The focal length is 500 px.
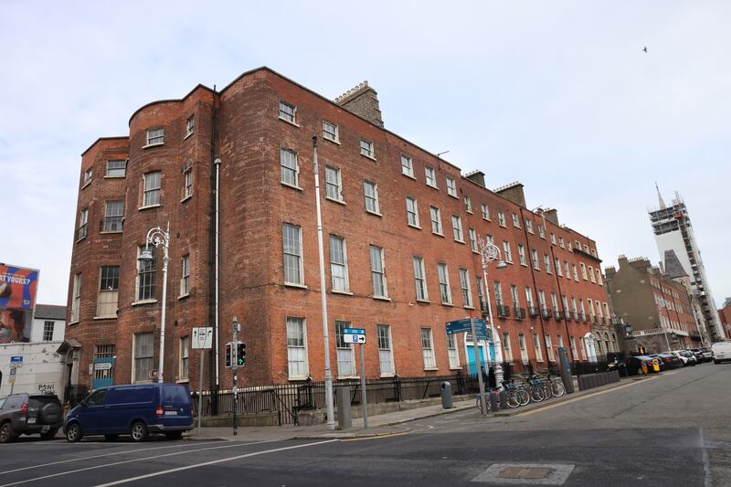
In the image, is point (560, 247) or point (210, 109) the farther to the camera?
point (560, 247)

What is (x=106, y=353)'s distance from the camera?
85.0 ft

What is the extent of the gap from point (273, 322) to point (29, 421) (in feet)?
34.0

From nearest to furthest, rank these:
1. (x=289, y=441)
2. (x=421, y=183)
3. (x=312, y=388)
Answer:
(x=289, y=441) < (x=312, y=388) < (x=421, y=183)

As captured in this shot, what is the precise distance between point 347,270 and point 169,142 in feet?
38.5

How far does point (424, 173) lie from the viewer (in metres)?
32.7

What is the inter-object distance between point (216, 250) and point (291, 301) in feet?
15.3

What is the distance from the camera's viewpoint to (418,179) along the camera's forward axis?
3198 centimetres

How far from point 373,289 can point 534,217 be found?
28233 mm

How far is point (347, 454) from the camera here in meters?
9.77

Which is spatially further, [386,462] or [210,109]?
[210,109]

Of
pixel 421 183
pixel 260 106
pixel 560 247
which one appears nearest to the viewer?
pixel 260 106

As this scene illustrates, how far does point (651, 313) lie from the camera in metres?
77.5

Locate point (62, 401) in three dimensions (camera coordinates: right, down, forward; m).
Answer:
(-16.64, 8.68, 27.39)

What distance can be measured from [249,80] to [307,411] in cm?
1562

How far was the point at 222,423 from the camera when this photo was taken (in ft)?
64.5

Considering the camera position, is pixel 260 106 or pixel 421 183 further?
pixel 421 183

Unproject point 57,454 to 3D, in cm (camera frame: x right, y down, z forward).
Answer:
(-822, 562, 1329)

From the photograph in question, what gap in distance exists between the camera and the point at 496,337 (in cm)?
3294

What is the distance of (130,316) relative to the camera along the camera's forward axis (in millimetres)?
24422

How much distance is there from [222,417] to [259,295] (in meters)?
5.02

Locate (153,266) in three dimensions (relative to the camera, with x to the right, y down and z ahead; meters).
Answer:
(-10.70, 1.15, 25.12)

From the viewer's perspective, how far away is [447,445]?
32.9 ft
